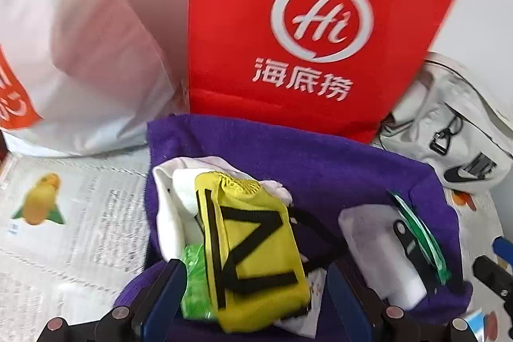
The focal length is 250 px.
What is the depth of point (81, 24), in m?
0.103
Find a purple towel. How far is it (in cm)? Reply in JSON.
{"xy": [328, 173], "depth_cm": 27.2}
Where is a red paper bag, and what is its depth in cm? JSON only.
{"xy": [313, 24], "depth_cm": 16.3}
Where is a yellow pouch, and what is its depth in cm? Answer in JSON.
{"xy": [257, 284], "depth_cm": 14.7}
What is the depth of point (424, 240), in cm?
21.7
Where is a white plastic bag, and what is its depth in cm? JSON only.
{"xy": [74, 76], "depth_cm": 12.3}
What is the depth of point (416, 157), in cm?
28.3
